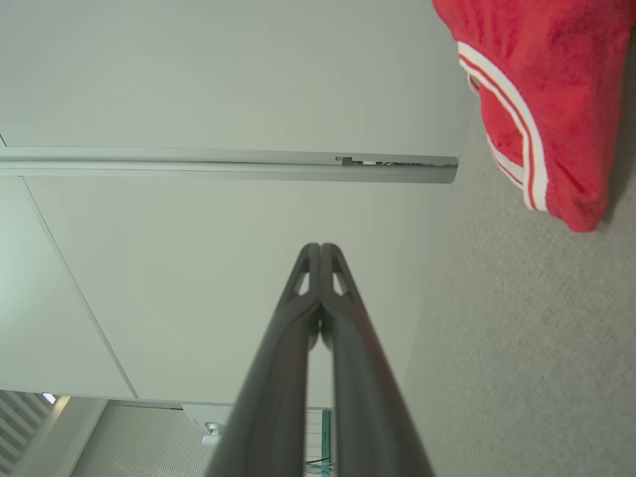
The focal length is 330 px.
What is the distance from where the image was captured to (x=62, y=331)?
1.16 metres

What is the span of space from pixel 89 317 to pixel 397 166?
3.628 feet

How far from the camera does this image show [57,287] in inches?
40.41

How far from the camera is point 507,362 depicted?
0.25 m

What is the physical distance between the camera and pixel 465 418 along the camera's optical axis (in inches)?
13.15

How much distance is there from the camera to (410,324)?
1038 mm

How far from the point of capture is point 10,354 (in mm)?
1259

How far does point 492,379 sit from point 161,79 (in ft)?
2.45

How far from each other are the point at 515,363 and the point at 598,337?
87 mm

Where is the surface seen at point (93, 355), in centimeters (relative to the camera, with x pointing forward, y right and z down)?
(123.0, -85.4, 44.4)

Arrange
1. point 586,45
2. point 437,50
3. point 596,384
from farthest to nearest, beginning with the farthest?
point 437,50
point 596,384
point 586,45

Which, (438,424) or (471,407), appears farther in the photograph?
(438,424)

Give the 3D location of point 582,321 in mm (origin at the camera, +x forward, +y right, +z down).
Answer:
(177, 149, 47)

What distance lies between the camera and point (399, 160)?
72.1cm

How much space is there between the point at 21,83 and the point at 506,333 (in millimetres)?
972

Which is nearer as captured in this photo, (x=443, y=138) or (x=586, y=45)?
(x=586, y=45)

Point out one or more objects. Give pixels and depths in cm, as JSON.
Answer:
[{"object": "jersey", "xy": [538, 85], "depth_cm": 15.0}]

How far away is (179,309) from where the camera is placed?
41.62 inches
